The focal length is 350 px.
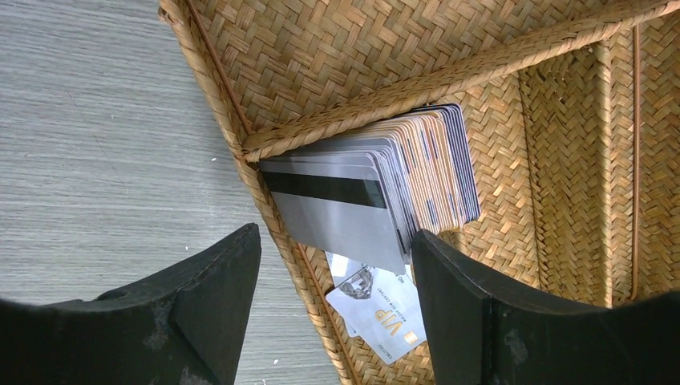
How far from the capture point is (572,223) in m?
0.22

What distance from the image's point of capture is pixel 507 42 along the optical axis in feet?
0.66

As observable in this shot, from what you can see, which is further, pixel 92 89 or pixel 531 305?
pixel 92 89

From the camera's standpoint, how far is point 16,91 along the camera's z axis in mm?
166

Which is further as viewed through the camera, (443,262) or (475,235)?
(475,235)

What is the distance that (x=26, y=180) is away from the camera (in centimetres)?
17.9

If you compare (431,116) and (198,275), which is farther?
(431,116)

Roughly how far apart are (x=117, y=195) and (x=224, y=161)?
61mm

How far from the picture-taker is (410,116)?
141 mm

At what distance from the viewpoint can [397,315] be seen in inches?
10.01

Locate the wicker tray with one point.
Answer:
(216, 88)

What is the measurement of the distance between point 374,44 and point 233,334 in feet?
0.53

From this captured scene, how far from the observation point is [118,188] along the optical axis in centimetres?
19.0

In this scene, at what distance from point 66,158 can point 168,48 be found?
0.260 ft

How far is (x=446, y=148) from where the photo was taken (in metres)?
0.14

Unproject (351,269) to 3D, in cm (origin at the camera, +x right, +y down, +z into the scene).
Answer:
(0.6, 5.1, 23.4)

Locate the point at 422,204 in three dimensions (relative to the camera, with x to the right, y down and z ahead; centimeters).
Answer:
(3.4, 0.5, 14.6)

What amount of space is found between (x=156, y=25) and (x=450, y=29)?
0.16 metres
